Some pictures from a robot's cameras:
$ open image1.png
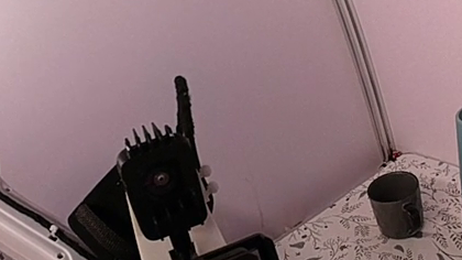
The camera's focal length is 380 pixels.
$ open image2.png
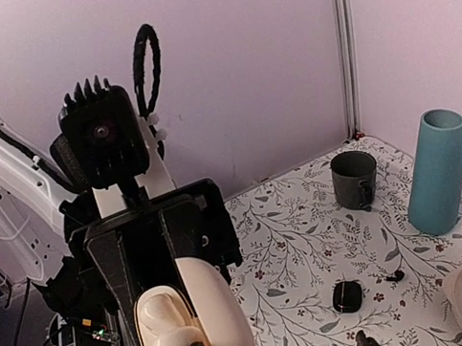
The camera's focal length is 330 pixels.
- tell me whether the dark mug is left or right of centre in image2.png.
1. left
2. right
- 2.
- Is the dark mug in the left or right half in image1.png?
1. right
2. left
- 1.
